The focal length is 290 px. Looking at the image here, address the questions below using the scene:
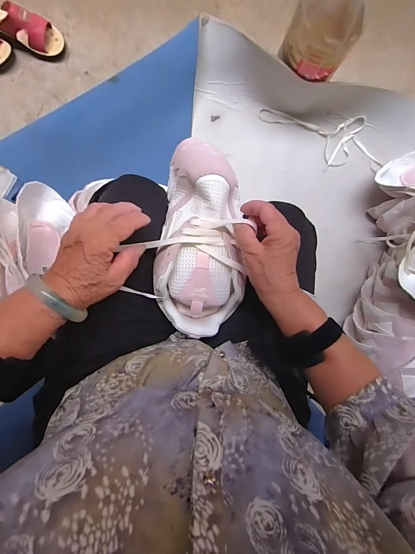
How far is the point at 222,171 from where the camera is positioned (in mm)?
357

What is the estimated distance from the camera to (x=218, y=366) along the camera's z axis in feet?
1.029

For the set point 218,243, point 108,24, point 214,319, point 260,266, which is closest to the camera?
point 260,266

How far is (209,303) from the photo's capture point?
0.365 m

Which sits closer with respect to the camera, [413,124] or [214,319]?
[214,319]

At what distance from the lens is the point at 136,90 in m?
0.694

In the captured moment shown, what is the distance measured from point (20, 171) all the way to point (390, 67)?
40.73 inches

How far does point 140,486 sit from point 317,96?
0.852 meters

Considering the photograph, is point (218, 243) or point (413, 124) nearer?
point (218, 243)

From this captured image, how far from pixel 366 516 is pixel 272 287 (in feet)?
0.628

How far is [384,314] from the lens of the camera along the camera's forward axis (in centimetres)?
67.3

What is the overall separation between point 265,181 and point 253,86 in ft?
0.819

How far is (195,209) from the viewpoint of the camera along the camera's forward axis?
36.6cm

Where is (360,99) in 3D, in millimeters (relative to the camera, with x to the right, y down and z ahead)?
(405, -469, 745)

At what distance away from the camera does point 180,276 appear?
35.9 cm

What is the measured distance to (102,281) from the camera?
28.0 cm

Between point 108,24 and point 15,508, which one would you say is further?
point 108,24

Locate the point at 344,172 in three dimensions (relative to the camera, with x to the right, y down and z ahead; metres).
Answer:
(0.385, -0.295, 0.798)

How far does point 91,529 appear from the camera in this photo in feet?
0.539

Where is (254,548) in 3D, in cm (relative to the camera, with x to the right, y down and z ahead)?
(2.8, 16.2, 17.4)

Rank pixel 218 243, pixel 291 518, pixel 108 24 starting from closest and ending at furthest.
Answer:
pixel 291 518 → pixel 218 243 → pixel 108 24

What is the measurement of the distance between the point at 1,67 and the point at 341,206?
3.183 ft

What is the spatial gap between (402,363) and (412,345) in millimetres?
50
